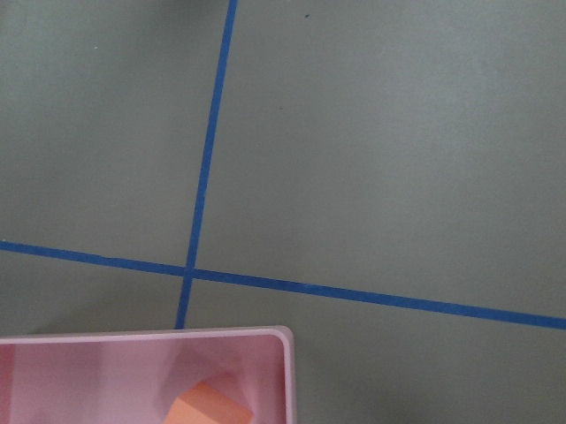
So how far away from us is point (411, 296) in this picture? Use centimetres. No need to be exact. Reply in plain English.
The camera is 40 cm from point (411, 296).
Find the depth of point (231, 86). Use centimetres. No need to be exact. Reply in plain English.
It's roughly 46 cm from the lens.
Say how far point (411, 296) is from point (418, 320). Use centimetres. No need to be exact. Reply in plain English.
The distance is about 2 cm.
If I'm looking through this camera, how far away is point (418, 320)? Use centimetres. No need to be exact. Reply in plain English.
Maybe 39 cm.
